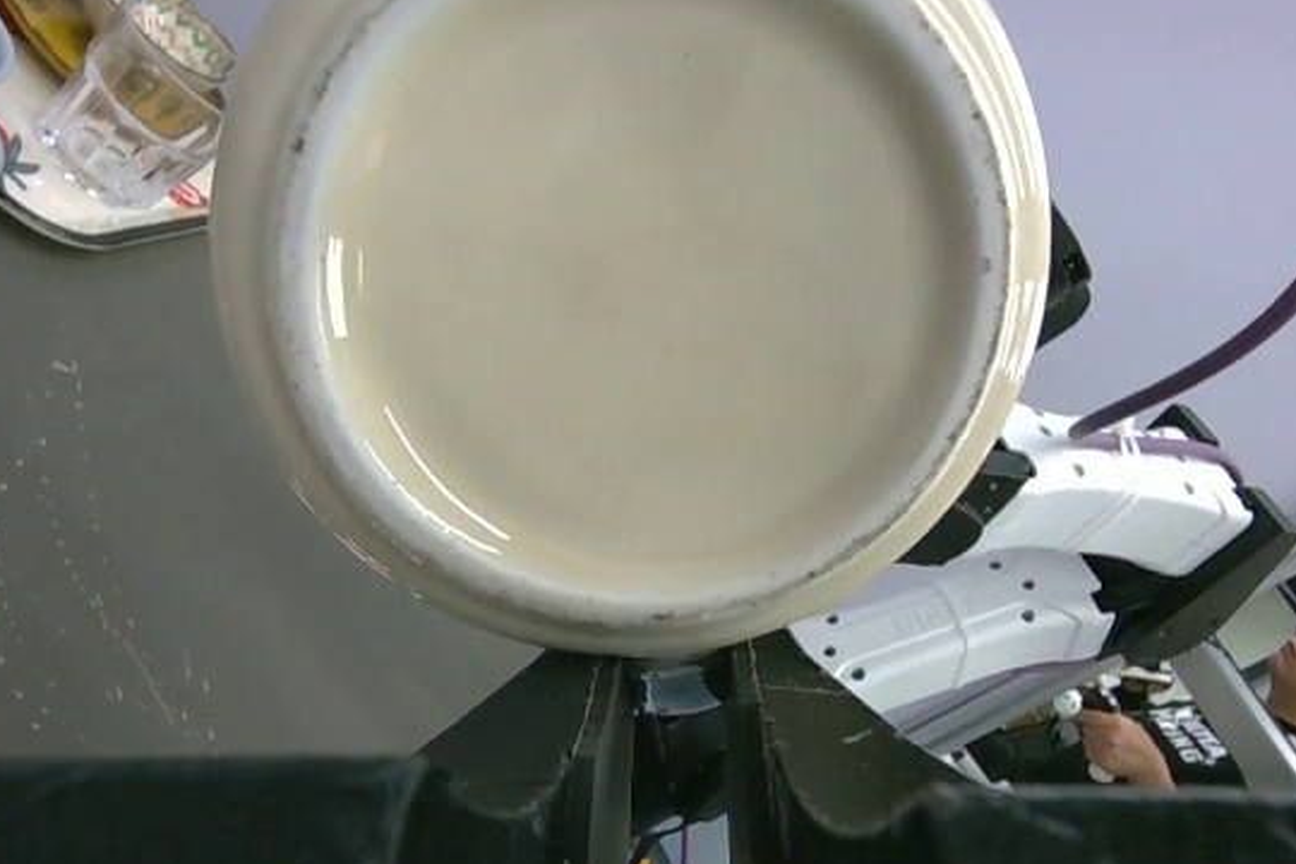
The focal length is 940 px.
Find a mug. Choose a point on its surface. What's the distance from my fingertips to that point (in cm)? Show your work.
Where the fingertips would meet: at (678, 597), depth ~ 14.9 cm
Mug: at (634, 260), depth ~ 11.1 cm
Forward = object depth - fingertip depth = 11.1 - 14.9 = -3.8 cm
Right of the fingertips ~ -0.5 cm
Down from the fingertips ~ -4.5 cm
Straight-line distance = sqrt(forward**2 + right**2 + down**2) = sqrt((-3.8)**2 + (-0.5)**2 + (-4.5)**2) = 5.9 cm
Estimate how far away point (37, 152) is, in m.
0.490
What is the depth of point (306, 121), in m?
0.098
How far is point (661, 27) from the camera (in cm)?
10.3
